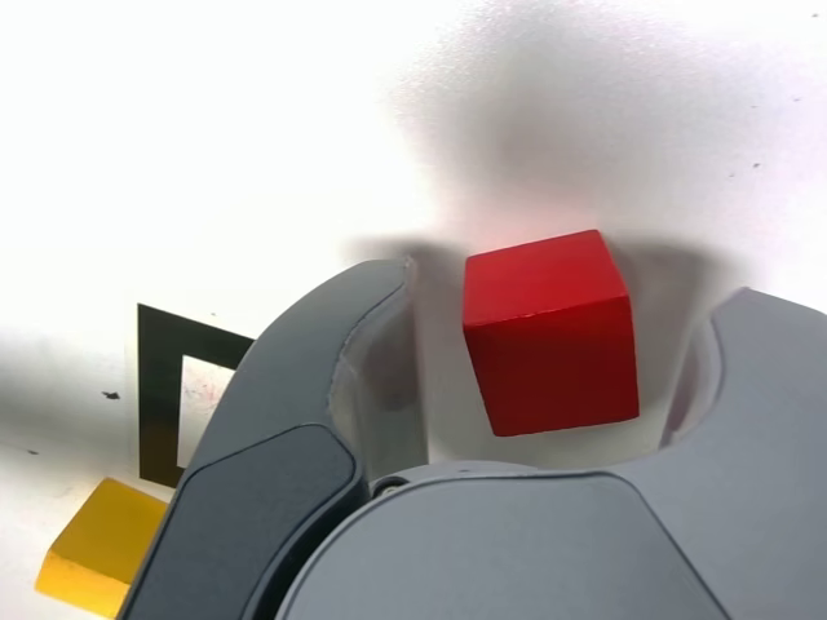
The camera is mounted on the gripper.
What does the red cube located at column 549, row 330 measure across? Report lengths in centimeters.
4.0

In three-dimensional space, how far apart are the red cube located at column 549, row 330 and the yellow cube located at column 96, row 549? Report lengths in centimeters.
22.3

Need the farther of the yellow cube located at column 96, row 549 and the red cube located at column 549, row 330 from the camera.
yellow cube

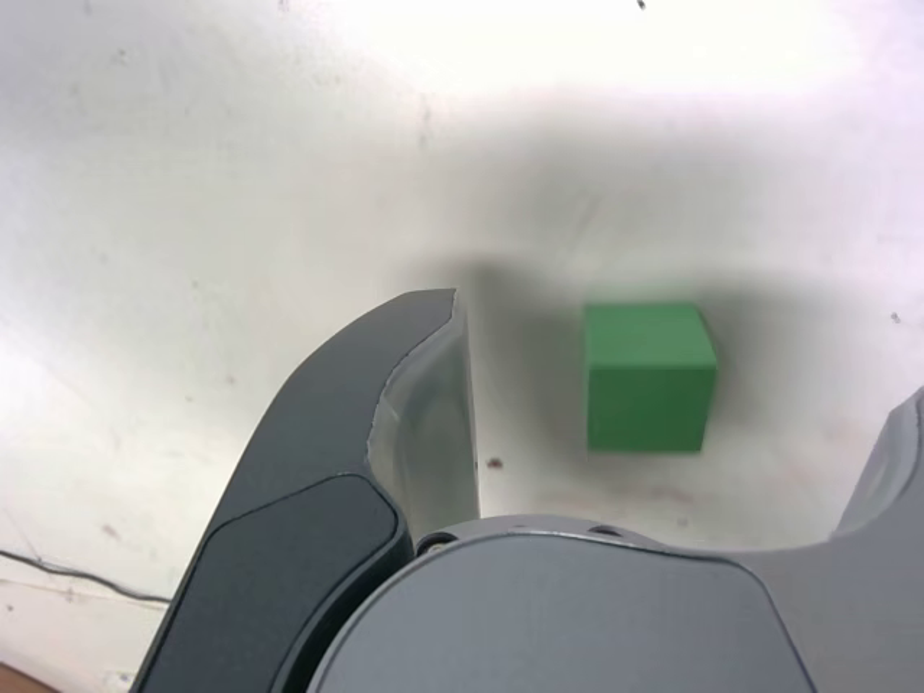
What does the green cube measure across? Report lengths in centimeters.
4.1

